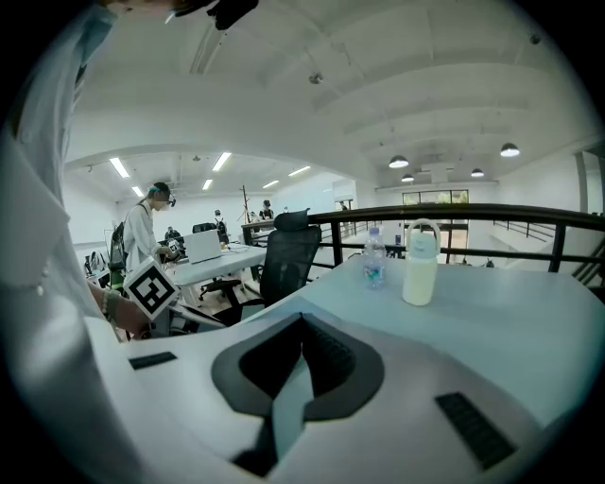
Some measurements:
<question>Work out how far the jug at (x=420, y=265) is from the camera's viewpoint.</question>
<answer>0.9ft</answer>
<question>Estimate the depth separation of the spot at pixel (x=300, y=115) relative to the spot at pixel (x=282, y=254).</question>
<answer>4.6ft</answer>
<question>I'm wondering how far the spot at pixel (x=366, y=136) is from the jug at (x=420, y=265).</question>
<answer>16.3ft</answer>
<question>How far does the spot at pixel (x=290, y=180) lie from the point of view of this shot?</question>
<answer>17.5ft</answer>
